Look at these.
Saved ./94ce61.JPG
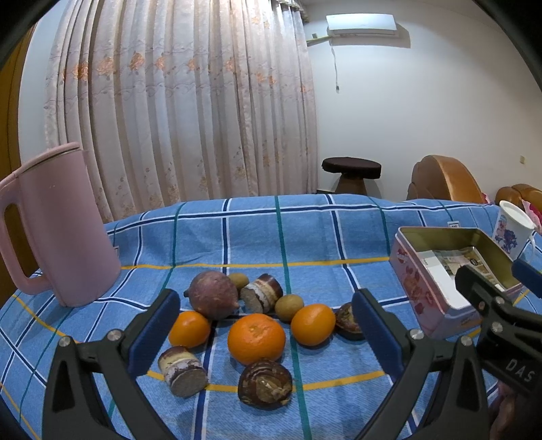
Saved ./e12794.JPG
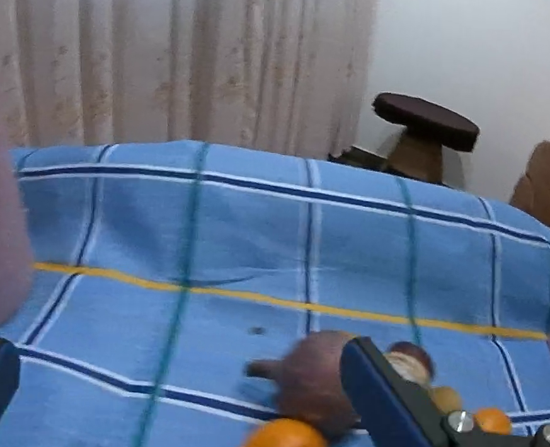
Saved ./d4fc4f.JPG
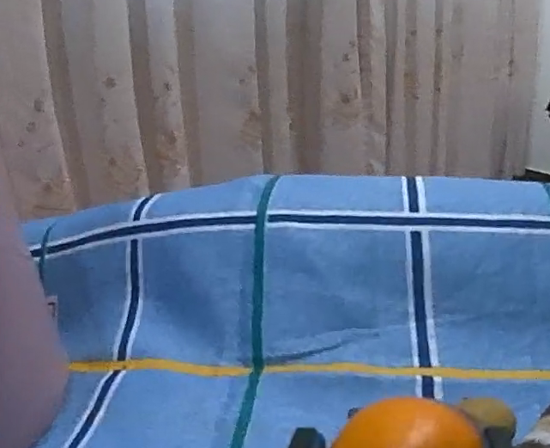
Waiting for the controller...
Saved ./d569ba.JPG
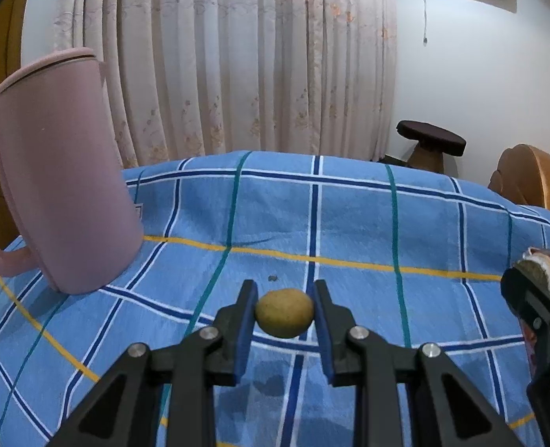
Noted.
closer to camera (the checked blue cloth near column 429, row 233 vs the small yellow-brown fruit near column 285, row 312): The small yellow-brown fruit.
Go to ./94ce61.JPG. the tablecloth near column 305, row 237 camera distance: 275 mm.
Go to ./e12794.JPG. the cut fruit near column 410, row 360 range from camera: 184 mm.
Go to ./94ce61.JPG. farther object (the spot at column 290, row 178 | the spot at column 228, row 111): The spot at column 290, row 178.
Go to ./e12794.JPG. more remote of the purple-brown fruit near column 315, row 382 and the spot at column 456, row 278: The spot at column 456, row 278.
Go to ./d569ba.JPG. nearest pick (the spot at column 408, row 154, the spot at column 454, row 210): The spot at column 454, row 210.
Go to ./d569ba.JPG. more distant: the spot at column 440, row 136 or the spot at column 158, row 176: The spot at column 440, row 136.
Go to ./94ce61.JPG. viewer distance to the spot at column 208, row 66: 896 mm.
